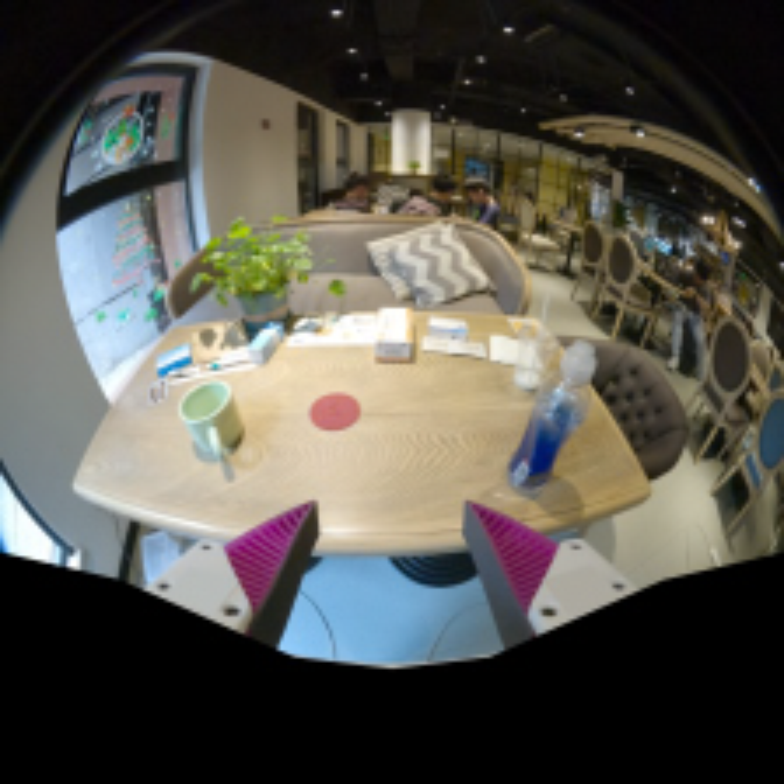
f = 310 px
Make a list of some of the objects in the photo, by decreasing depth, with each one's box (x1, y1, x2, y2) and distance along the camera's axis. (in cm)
potted green plant: [612, 200, 630, 231], 387.8 cm
white cylindrical lamp: [392, 108, 430, 175], 361.2 cm
gray sofa: [168, 210, 532, 318], 149.9 cm
zigzag patterned pillow: [368, 220, 441, 301], 144.7 cm
zigzag patterned pillow: [392, 224, 494, 308], 134.7 cm
white tissue box: [374, 308, 413, 364], 61.6 cm
potted green plant: [189, 217, 346, 332], 60.3 cm
red round coaster: [312, 392, 360, 430], 53.1 cm
light green mug: [178, 382, 245, 458], 40.2 cm
blue liquid bottle: [508, 340, 595, 497], 30.4 cm

